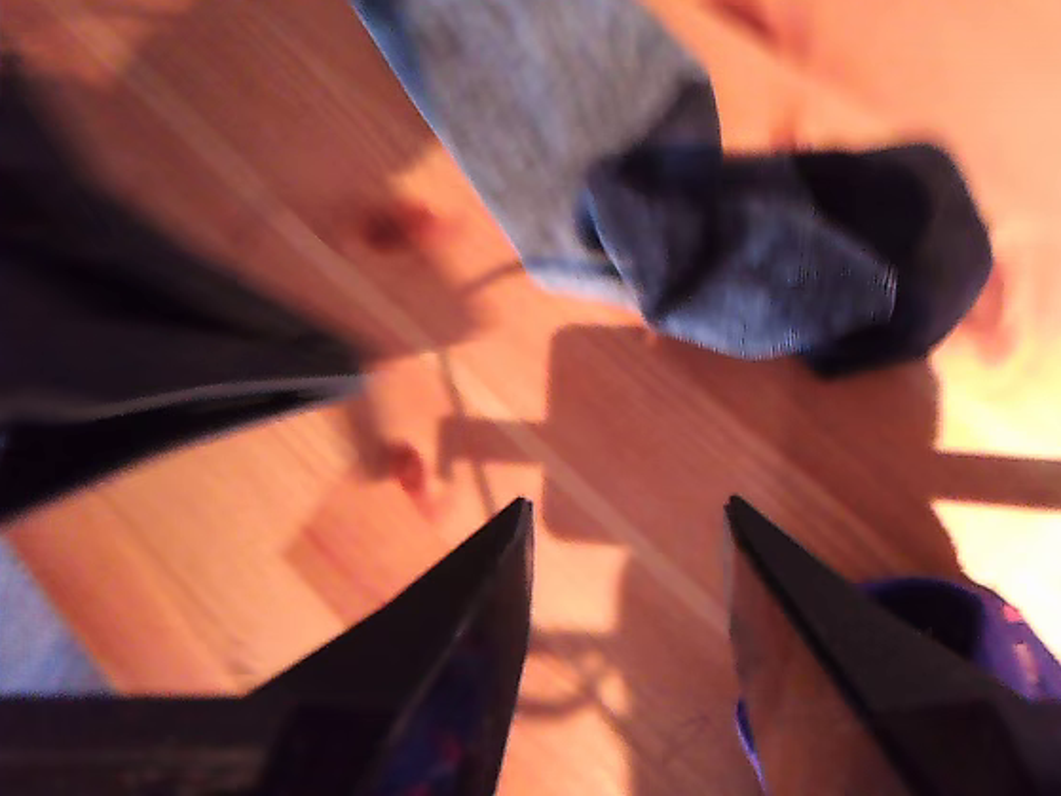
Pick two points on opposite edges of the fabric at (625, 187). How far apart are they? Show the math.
Real span ≈ 8.1 cm
Edges: (563, 290), (699, 68)
Apparent span = √((699 - 563)² + (290 - 68)²) = 260 px
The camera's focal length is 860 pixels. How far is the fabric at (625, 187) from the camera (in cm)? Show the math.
Distance = focal length × real span / apparent span = 860 × 8.1 / 260 = 26.8 cm
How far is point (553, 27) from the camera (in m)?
0.29
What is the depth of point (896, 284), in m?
0.21
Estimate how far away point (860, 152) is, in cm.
25.1
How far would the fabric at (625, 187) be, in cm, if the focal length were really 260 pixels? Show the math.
Distance = focal length × real span / apparent span = 260 × 8.1 / 260 = 8.1 cm
